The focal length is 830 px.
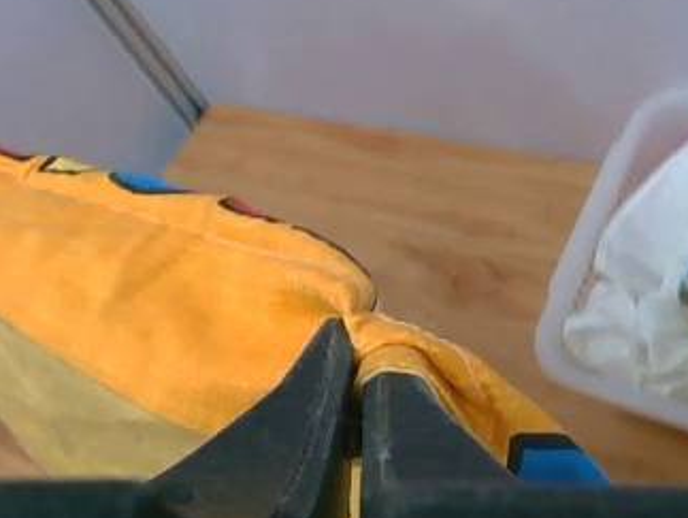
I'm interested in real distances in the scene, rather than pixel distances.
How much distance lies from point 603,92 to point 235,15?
388 mm

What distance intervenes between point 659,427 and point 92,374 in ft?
1.651

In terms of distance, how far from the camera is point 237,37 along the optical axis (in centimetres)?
88.4

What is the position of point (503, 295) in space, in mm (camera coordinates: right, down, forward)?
(139, 31, 712)

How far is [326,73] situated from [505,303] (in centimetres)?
31.4

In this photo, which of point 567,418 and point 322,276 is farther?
point 567,418

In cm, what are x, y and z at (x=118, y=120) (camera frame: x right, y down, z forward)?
(-26.4, -16.4, 99.0)

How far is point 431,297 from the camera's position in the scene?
0.744 m

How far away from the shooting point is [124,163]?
3.317ft

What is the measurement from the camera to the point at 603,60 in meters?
0.639

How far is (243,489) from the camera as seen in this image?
0.254 feet

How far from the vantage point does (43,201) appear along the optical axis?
23.6 centimetres

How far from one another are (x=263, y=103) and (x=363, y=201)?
0.709 feet

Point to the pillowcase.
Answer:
(107, 273)

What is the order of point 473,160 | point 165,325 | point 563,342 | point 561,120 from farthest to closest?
point 473,160 → point 561,120 → point 563,342 → point 165,325

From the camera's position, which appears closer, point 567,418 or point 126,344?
point 126,344

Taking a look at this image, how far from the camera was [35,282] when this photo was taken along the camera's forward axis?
0.699 ft

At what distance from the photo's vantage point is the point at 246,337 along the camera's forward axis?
7.10 inches
